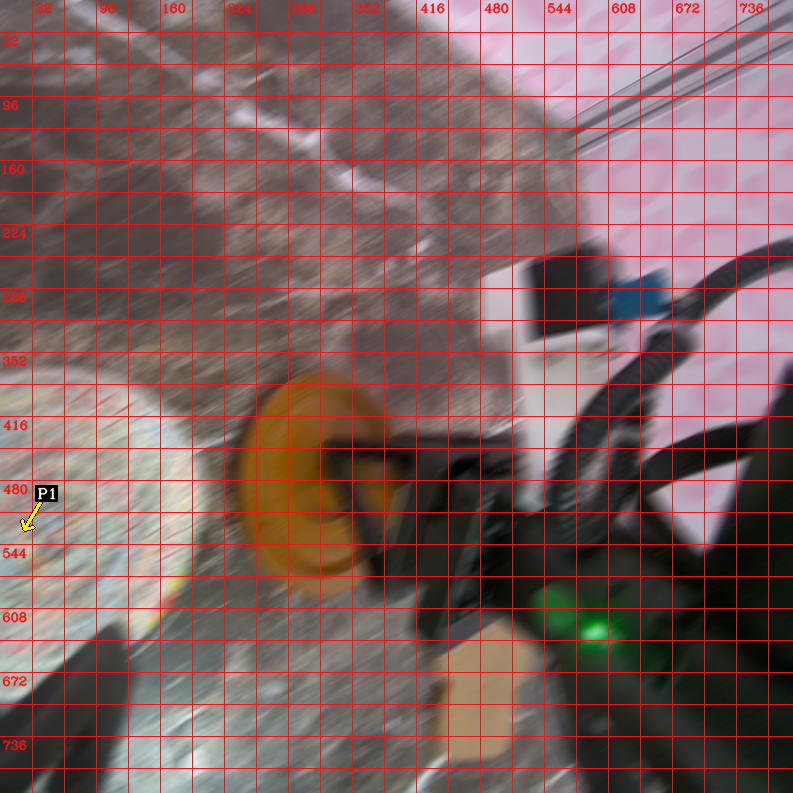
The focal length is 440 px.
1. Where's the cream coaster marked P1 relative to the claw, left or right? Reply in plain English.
In this image, the cream coaster marked P1 sits on the gripper's left.
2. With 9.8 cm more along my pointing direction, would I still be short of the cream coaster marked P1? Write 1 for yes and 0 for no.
0
